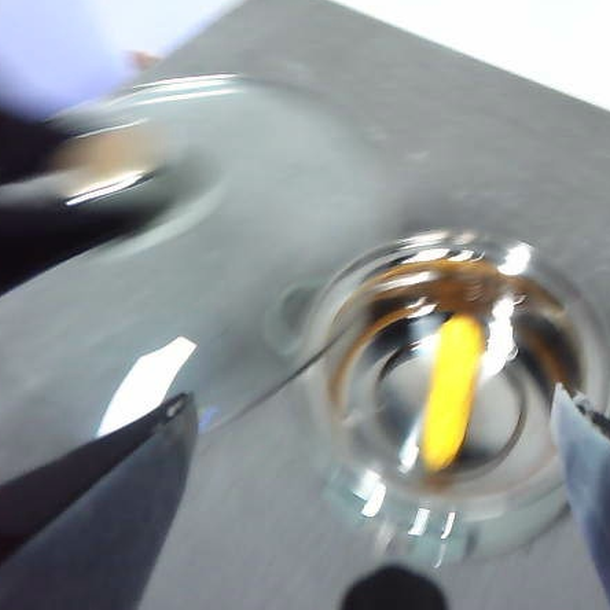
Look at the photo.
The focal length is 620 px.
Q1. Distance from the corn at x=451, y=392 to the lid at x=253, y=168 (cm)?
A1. around 42.0 cm

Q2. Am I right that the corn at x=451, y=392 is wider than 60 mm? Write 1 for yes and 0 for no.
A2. 0

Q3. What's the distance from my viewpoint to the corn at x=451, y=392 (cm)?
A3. around 49.6 cm

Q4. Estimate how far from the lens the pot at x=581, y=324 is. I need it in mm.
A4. around 471 mm

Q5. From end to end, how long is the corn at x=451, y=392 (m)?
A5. around 0.138 m

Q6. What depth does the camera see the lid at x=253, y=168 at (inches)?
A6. around 30.3 in

